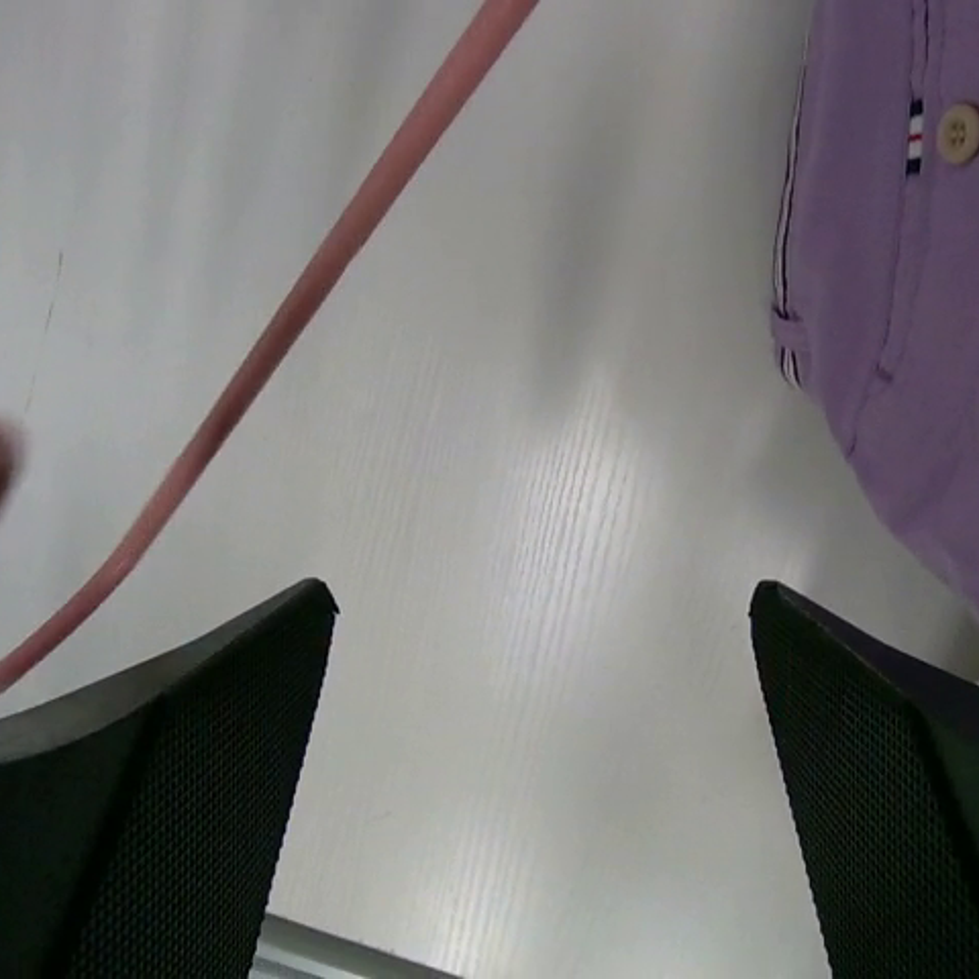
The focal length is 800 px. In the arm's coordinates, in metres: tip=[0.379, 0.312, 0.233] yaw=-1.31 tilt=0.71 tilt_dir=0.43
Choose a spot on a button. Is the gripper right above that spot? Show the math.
Button: at (959, 137)
Spot straight below the gripper: (621, 445)
Error right in the picture ≈ 0.097 m
Error up in the picture ≈ 0.097 m
Picture right, in the arm's axes = (cos(yaw), sin(yaw)) = (cos(-1.31), sin(-1.31)) = (0.258, -0.966)
Picture up, in the arm's axes = (-sin(yaw), cos(yaw)) = (0.966, 0.258)
Move = error right * picture right + error up * picture up = 0.097 * (0.258, -0.966) + 0.097 * (0.966, 0.258) = (0.119, -0.069) m
New position = tip + move = (0.379, 0.312) + (0.119, -0.069) = (0.498, 0.243) m
Distance to move = sqrt(0.119^2 + (-0.069)^2) = 0.138 m
Lined up (within 0.02 m)? 0.138 >= 0.02, so no
